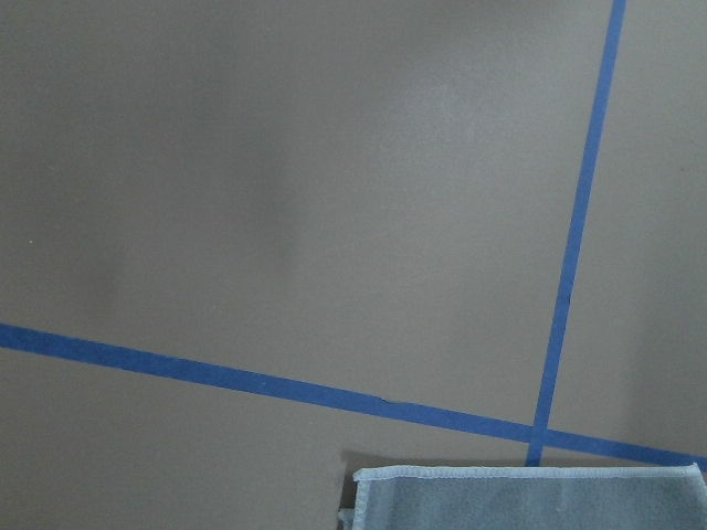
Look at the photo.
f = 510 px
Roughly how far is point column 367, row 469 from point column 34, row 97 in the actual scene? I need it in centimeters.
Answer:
~24.1 centimetres.
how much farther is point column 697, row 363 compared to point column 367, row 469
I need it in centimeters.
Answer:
~6.8 centimetres.
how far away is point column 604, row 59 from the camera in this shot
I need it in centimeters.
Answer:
~31.8 centimetres.
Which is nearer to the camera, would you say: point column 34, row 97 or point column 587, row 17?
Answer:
Point column 34, row 97.
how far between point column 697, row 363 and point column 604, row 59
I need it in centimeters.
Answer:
~20.8 centimetres.
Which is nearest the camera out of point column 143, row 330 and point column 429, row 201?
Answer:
Point column 143, row 330.
